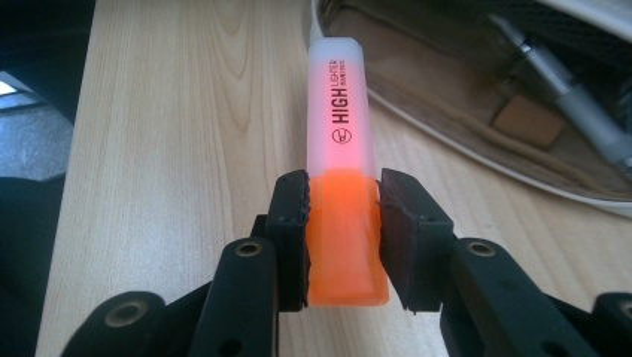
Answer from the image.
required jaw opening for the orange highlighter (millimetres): 18
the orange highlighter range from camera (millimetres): 76
